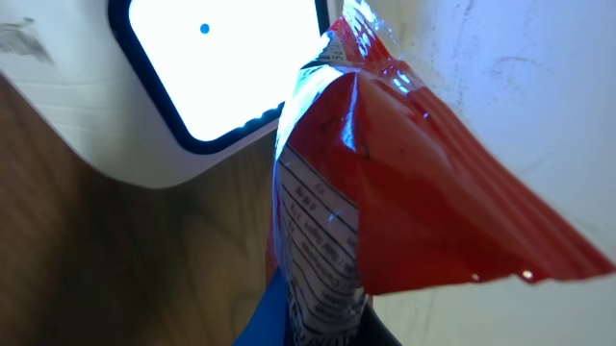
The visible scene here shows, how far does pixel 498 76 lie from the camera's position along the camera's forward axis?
0.530 ft

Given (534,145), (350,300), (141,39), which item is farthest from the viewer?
(534,145)

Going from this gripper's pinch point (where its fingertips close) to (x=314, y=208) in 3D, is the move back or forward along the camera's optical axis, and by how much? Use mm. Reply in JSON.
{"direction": "back", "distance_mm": 28}

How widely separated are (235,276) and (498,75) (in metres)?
0.260

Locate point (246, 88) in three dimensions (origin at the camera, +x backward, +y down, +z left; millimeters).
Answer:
(-146, -39, 27)

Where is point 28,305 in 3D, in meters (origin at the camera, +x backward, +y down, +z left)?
(-0.159, 0.069, 0.142)

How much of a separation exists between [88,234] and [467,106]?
0.226m

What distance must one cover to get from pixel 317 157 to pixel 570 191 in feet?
0.585

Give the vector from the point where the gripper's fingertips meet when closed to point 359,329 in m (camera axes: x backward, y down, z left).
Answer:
(0.037, -0.006, -0.010)

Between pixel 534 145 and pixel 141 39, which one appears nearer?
pixel 141 39

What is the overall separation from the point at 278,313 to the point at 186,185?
176 millimetres

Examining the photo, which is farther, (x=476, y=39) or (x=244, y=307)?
(x=244, y=307)

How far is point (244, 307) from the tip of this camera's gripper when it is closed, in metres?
0.260

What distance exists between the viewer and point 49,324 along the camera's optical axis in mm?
169

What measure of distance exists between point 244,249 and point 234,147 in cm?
16.8

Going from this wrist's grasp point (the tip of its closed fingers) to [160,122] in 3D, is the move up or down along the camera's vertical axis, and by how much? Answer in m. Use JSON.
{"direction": "up", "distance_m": 0.054}

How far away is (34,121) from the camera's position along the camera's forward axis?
14.0 cm

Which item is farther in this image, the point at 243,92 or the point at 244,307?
the point at 244,307

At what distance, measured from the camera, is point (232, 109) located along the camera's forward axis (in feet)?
0.471

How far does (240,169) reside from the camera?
25.6cm

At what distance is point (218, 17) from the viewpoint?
0.124 metres

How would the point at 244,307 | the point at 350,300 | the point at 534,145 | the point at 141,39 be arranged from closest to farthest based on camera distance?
the point at 350,300
the point at 141,39
the point at 534,145
the point at 244,307

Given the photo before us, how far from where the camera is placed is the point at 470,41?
6.34 inches

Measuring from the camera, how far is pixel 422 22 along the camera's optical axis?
169 millimetres

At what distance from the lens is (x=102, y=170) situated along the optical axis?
0.146 m

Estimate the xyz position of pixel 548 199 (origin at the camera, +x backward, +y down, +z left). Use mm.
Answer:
(-180, 16, -141)

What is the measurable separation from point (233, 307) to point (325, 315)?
0.278 meters
